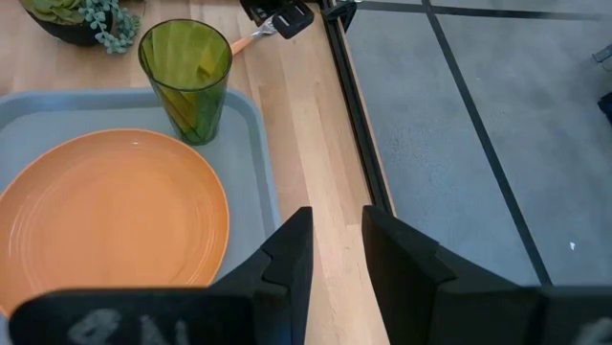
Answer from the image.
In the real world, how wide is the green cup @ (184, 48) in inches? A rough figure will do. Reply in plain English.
The green cup @ (184, 48): about 3 inches.
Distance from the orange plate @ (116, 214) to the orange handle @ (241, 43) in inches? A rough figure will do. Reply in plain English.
roughly 13 inches
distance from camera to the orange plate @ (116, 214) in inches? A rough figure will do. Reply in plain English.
Depth: 15 inches.
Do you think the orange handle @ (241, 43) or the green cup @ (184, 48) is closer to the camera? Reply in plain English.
The nearer one is the green cup.
